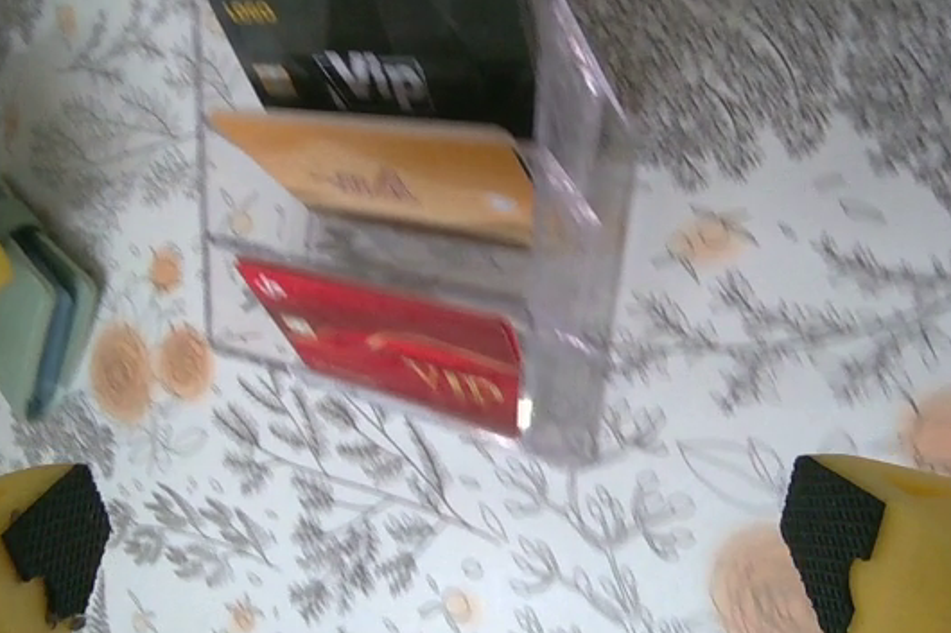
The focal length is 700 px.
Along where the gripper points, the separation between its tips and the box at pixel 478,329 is 68 mm.
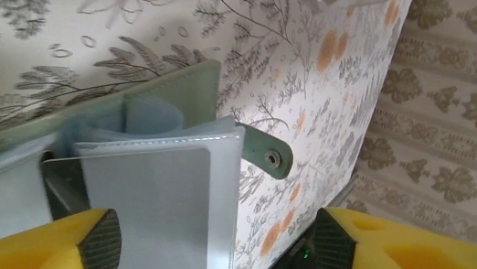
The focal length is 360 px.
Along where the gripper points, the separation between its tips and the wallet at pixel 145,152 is 24 mm.
